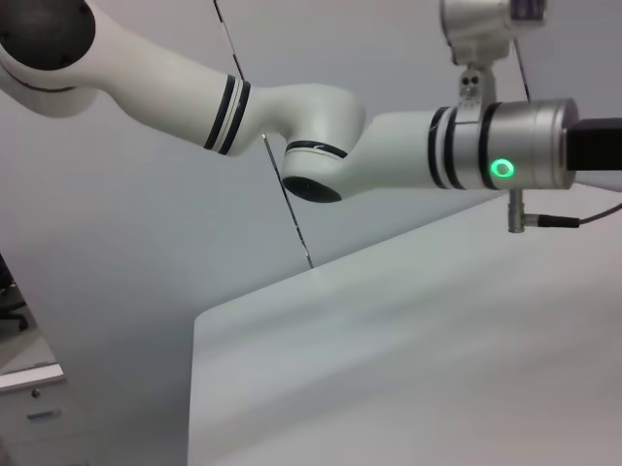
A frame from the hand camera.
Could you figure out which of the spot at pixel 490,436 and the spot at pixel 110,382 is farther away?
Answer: The spot at pixel 110,382
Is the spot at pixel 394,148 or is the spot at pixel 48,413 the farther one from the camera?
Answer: The spot at pixel 48,413
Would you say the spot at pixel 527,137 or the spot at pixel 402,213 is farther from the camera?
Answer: The spot at pixel 402,213
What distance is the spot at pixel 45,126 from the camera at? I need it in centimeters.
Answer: 78.6 cm
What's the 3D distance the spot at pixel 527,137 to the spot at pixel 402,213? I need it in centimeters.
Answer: 50.7 cm
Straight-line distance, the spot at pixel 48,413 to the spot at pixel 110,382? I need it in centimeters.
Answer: 76.6 cm
